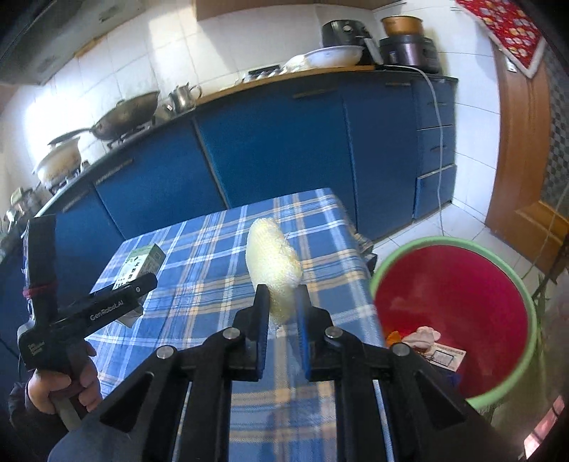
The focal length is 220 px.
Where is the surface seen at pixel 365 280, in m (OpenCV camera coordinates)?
(0.093, 0.050, 0.226)

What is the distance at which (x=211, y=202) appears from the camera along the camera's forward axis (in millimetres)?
655

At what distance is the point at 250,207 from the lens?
43.5 cm

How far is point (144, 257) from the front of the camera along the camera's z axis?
0.704 feet

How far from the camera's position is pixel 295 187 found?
2.359 feet

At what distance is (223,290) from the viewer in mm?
272

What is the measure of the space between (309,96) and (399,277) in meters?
0.572

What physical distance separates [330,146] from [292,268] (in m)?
0.659

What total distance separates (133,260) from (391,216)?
40.61 inches

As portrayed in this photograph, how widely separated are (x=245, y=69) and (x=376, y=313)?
1161mm

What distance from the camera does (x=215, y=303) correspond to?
0.257 metres

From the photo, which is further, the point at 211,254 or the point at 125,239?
the point at 125,239

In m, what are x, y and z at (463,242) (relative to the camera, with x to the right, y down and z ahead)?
(0.271, 0.012, 0.244)

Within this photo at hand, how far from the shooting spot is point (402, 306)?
32.7cm

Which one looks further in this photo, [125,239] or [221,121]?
[125,239]

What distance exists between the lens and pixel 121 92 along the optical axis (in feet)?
2.265

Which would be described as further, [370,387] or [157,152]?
[157,152]

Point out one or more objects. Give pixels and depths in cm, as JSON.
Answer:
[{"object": "kettle", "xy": [183, 95], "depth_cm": 74.8}, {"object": "red bin", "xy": [458, 313], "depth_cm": 28.1}, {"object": "wok", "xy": [124, 117], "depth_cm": 54.3}]
